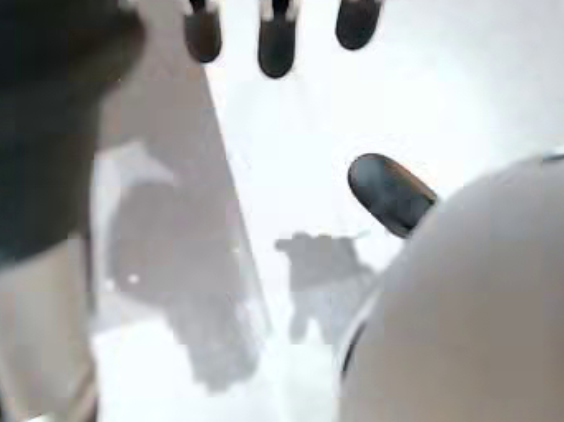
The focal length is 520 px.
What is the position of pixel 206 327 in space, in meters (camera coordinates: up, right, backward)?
(-0.140, -0.091, -0.630)

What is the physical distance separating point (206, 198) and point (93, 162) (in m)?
0.562

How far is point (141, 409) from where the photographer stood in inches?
24.79

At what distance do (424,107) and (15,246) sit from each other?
0.614 m

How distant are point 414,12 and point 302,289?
1.150ft

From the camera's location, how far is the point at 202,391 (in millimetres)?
633

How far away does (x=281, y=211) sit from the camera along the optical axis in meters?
0.631

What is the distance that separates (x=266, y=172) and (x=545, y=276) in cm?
50.3

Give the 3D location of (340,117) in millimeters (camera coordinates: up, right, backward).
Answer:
(111, 68, -632)

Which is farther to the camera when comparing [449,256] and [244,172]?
[244,172]

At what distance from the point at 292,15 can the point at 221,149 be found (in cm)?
46.3

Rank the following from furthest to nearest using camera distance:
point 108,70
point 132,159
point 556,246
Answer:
point 132,159, point 556,246, point 108,70

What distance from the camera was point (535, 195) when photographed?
6.15 inches

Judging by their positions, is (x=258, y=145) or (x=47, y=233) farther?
(x=258, y=145)

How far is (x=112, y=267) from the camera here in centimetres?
62.5

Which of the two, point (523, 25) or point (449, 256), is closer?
point (449, 256)

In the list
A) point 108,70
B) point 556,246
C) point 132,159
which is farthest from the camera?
point 132,159

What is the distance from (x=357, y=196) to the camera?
587mm

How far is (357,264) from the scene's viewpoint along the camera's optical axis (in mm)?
632

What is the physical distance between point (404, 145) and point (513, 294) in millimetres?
507

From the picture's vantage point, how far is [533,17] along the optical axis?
63.3cm

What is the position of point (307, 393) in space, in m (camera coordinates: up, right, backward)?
(-0.212, 0.027, -0.633)

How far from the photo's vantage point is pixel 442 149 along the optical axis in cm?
62.9
